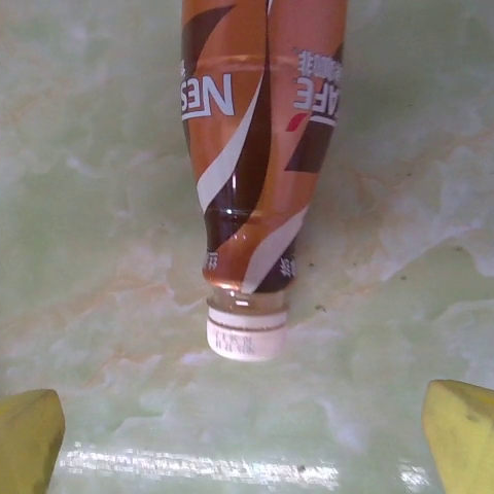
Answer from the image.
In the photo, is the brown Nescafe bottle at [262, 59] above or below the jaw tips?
Above.
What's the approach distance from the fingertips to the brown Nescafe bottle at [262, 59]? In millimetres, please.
About 66 millimetres.
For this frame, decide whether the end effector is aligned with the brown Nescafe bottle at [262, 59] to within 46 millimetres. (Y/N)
N.
